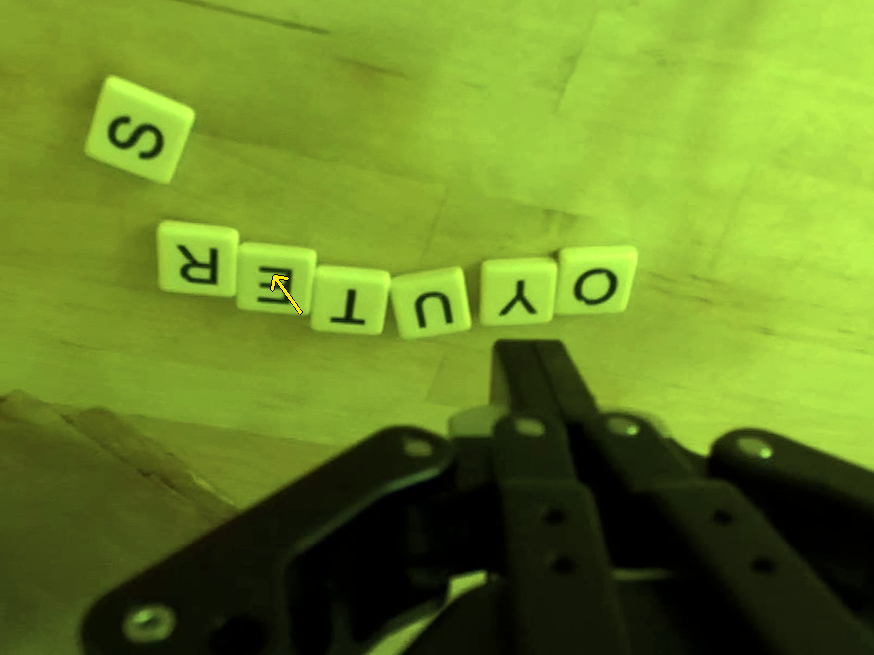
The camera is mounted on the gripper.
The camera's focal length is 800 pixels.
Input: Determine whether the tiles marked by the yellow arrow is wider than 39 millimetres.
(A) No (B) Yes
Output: A
